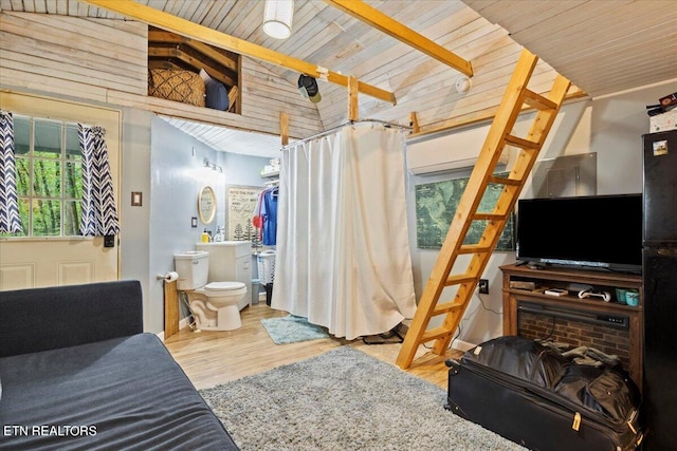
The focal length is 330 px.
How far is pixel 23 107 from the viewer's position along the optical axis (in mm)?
2600

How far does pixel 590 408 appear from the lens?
1.52 m

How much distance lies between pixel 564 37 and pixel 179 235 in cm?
374

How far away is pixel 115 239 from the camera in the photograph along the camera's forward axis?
2.97 meters

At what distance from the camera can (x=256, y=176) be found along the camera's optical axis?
5.45 meters

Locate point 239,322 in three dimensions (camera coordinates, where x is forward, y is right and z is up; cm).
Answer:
(373, -111, -109)

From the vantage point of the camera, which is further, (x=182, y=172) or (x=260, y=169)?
(x=260, y=169)

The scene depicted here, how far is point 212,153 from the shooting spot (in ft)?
15.7

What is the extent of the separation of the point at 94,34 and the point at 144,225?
1.71 meters

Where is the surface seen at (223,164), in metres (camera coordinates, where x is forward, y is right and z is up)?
(5.11, -1.77, 0.94)

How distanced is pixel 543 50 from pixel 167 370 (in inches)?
96.0

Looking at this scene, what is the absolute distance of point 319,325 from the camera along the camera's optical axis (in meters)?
3.67

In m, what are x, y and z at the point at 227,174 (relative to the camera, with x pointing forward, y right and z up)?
(5.16, -1.72, 0.79)

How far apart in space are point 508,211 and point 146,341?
262 cm

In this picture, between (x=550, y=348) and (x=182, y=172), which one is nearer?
(x=550, y=348)

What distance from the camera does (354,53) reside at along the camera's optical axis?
3311mm

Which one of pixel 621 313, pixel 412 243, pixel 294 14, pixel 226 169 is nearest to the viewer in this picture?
pixel 621 313

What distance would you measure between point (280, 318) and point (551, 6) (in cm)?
372

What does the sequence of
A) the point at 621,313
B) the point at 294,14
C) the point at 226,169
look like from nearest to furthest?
the point at 621,313, the point at 294,14, the point at 226,169

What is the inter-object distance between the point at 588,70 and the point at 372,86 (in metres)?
1.98

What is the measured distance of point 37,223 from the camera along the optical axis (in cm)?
265

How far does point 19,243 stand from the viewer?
257cm

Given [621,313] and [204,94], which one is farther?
[204,94]
